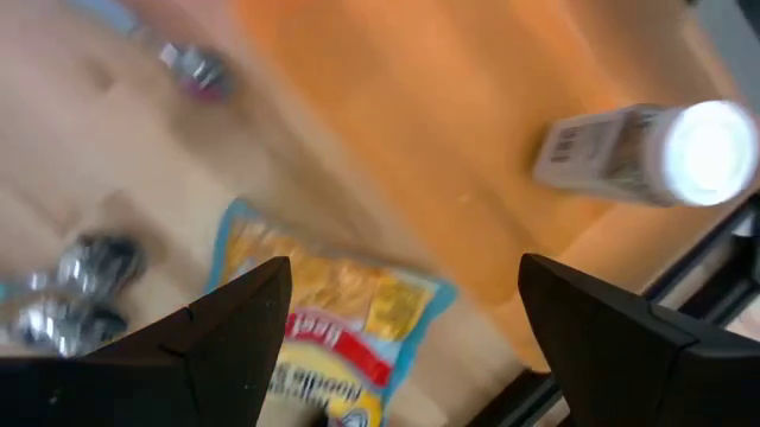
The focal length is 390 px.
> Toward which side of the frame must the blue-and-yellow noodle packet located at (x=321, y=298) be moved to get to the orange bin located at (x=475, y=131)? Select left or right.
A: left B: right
B
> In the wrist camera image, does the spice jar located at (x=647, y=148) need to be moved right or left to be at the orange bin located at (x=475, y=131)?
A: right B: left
B
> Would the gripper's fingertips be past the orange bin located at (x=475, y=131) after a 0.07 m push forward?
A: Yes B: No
B
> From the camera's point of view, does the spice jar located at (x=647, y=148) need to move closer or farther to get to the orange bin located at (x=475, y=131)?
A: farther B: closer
A
